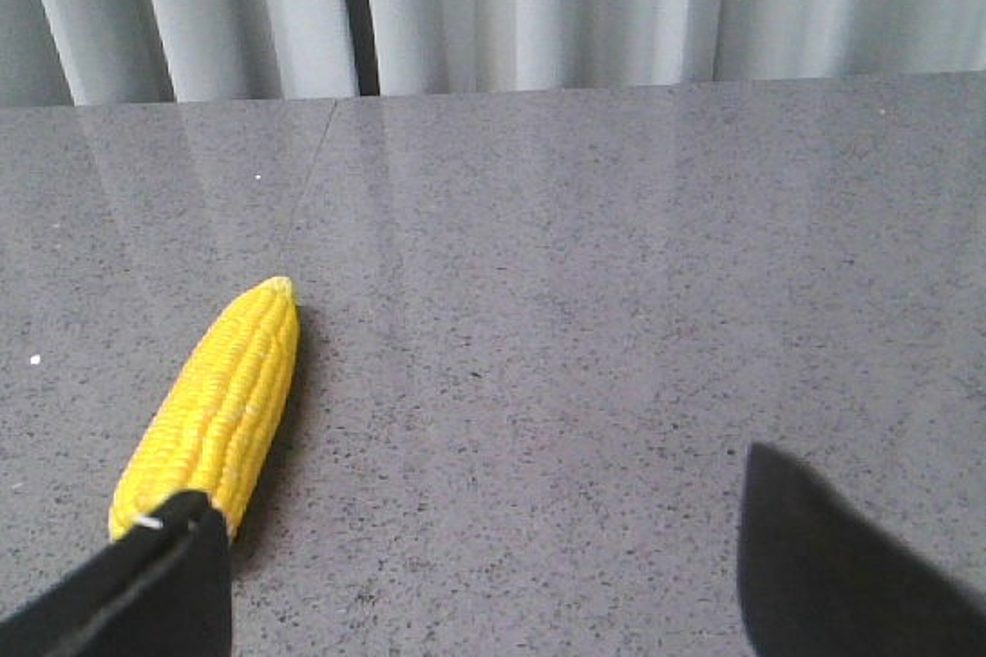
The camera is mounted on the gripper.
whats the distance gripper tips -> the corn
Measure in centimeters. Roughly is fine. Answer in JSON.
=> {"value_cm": 25}
